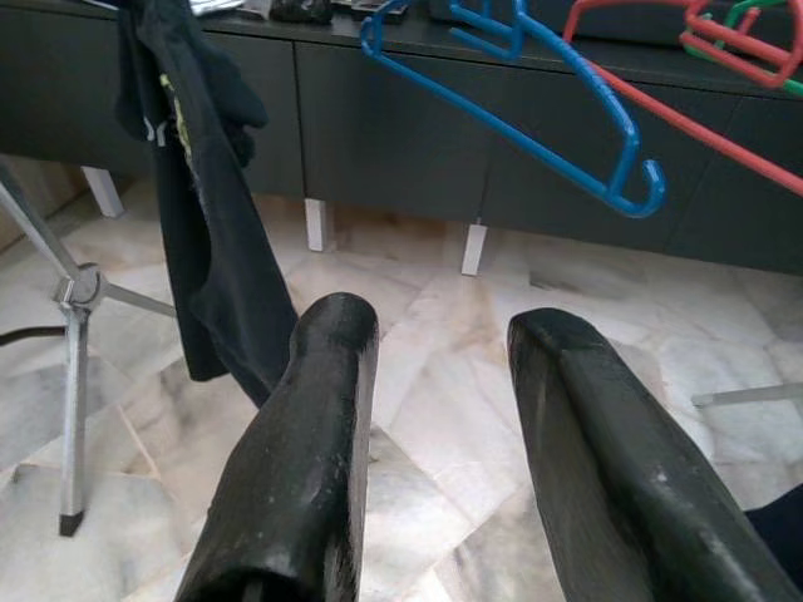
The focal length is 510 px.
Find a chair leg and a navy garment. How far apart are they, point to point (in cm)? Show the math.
Chair leg: at (70, 517), depth ≈ 78.2 cm
Navy garment: at (188, 103), depth ≈ 35.4 cm
Gap across the image ≈ 59.4 cm
Depth gap = 78.2 − 35.4 = 42.8 cm
Total distance = √(gap across the image² + depth gap²) = √(59.4² + 42.8²) = 73.2 cm
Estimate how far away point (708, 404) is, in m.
1.010
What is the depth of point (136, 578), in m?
0.748
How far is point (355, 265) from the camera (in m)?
1.293
